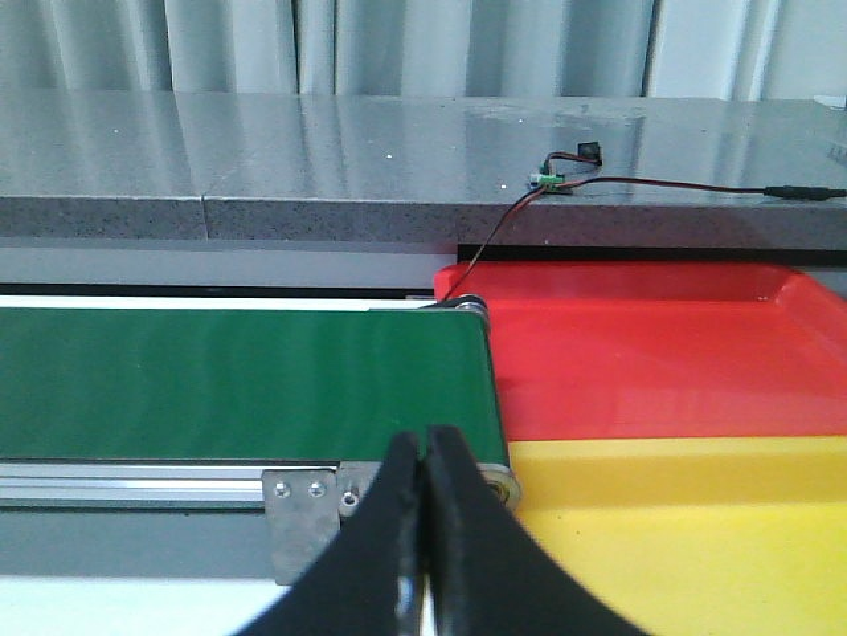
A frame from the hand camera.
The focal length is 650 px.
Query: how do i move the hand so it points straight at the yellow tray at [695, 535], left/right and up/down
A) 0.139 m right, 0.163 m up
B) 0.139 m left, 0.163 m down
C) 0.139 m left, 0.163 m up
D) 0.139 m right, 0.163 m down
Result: D
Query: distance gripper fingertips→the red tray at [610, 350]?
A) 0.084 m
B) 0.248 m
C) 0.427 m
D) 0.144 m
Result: C
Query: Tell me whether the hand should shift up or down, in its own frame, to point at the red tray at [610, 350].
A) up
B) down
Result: B
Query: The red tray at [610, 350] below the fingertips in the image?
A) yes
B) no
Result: B
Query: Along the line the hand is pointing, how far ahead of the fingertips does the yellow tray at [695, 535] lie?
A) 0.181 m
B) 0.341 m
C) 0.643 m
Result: A
